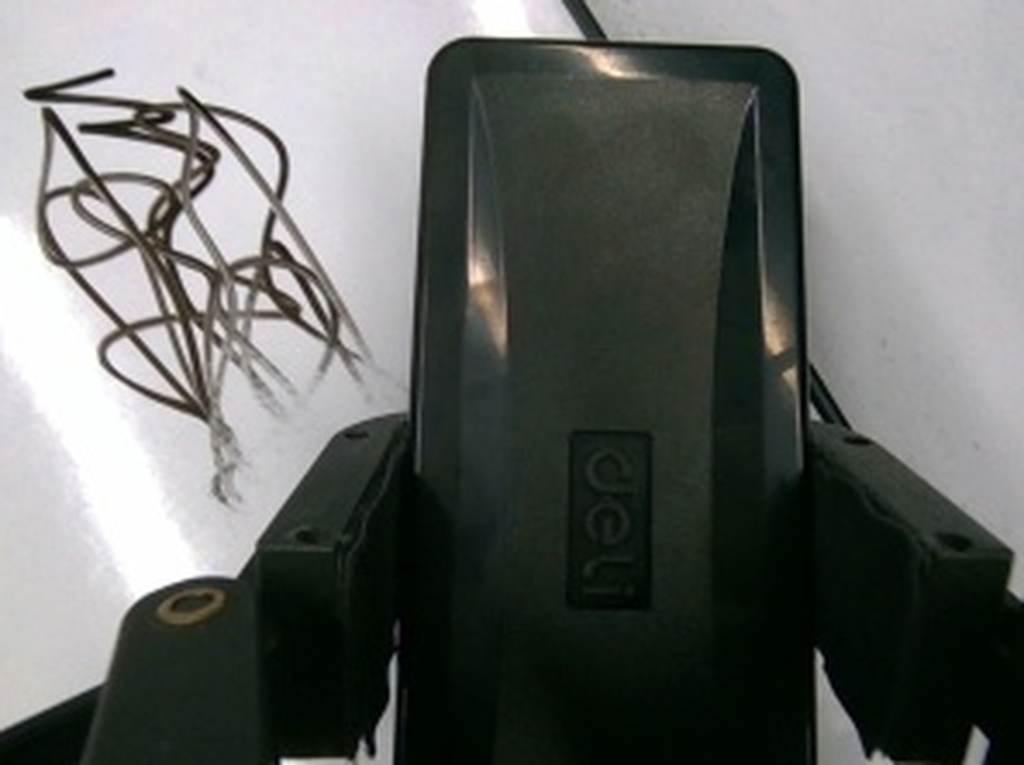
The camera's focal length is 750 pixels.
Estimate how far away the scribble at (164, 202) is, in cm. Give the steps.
Actual span ≈ 6.5 cm
Opposite edges: (95, 73), (275, 411)
Span in the image = √((275 − 95)² + (411 − 73)²) = 383 px
Depth = focal length × actual span ÷ span in the image = 750 × 6.5 ÷ 383 = 12.7 cm
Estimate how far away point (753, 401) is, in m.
0.078
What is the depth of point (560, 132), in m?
0.084
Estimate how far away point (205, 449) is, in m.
0.117
